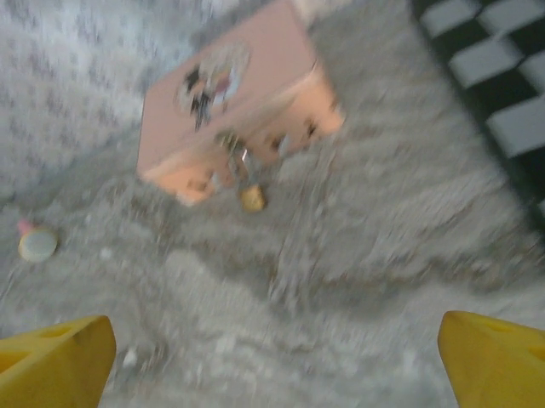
<question>Up or down, going by the wrist camera, to point the end effector at the tin at pixel x=231, y=111?</question>
<answer>The gripper should go up.</answer>
<question>Which direction and how far sideways to align the fingertips with the tin at pixel x=231, y=111 in centimetres?</question>
<answer>4.4 cm to the left or so.</answer>
<question>How much left-right adjustment before the fingers are lined up with the padlock at pixel x=253, y=198 in centimetres?</question>
<answer>2.5 cm to the left to line up with the padlock at pixel x=253, y=198.</answer>
<question>how far do I still have to push forward to be even with the padlock at pixel x=253, y=198
In centimetres, please.</question>
<answer>About 27.1 cm along the axis.</answer>
<question>Determine if the end effector, advanced 17 cm along its pointing direction, would still be short of the tin at pixel x=231, y=111.</question>
<answer>yes</answer>
